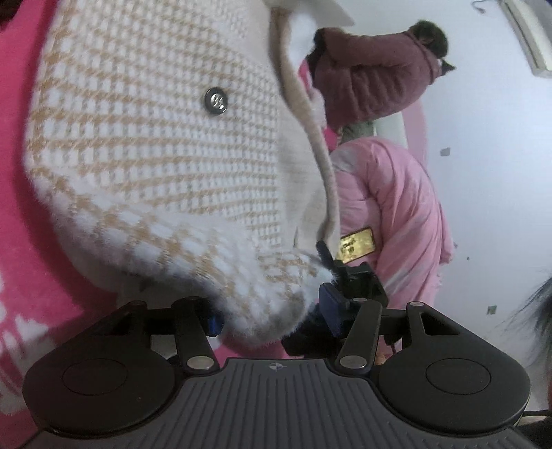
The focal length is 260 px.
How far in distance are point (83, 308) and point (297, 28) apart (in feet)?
1.746

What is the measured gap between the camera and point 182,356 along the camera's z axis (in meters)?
0.064

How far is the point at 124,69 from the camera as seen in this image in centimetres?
11.9

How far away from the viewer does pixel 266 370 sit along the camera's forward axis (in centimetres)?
6.0

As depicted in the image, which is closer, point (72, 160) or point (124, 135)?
point (72, 160)

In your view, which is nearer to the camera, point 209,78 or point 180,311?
point 180,311

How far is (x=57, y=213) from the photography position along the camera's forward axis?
0.086 metres

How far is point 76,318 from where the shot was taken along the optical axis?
0.093 meters

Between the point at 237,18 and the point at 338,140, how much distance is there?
1008 mm

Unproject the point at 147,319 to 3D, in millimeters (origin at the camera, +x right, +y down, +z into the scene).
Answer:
(-47, 33, 81)

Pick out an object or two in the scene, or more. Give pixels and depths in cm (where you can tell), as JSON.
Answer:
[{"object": "blanket", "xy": [20, 241]}, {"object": "wall", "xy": [500, 172]}, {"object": "knit cardigan", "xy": [155, 165], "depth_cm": 15.4}]

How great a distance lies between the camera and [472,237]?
144.2 centimetres

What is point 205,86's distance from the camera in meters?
0.197

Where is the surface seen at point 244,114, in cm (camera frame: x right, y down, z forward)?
(-3.5, -11.9, 25.0)

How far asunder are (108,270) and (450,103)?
1.892 m

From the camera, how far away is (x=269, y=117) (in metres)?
0.282

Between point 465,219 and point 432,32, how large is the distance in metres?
1.244

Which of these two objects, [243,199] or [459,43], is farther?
[459,43]
